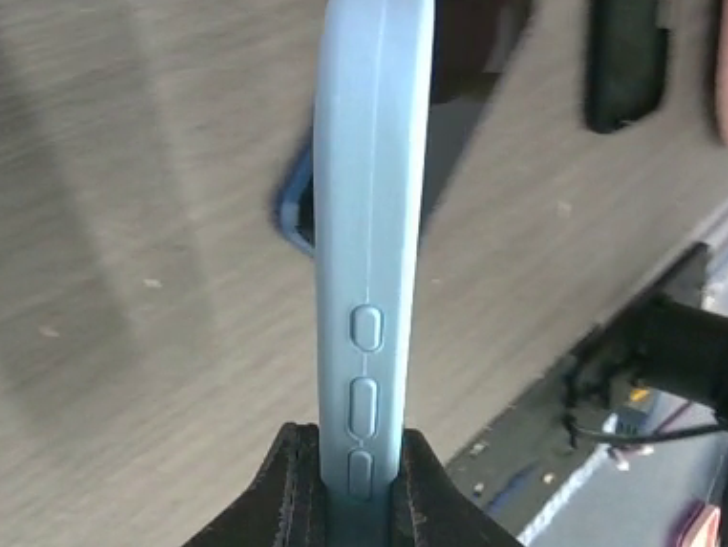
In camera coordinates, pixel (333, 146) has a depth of 3.2 in.
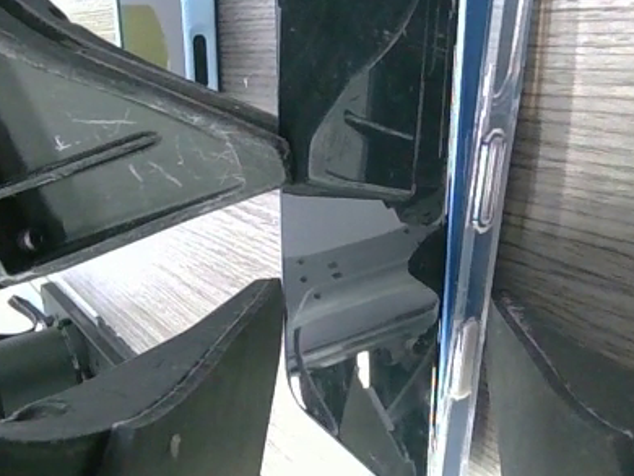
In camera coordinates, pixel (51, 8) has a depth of 7.6 in.
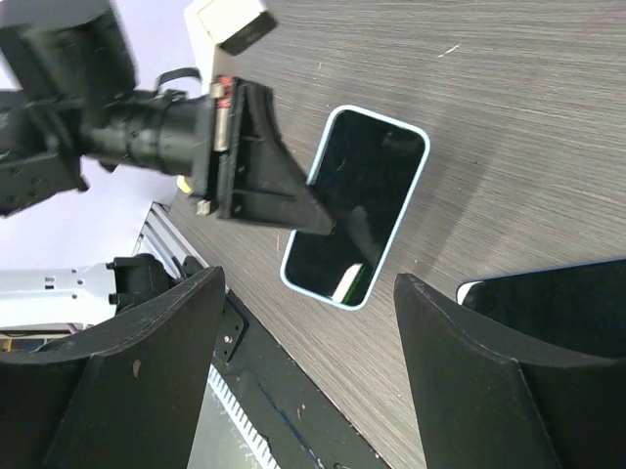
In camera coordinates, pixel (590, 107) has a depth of 11.3 in.
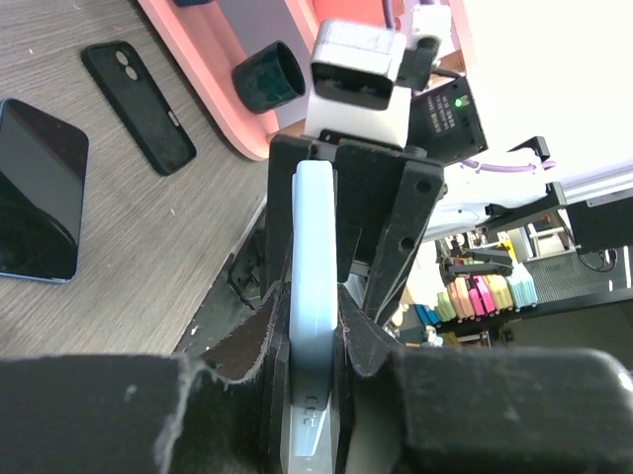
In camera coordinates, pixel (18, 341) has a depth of 10.8 in.
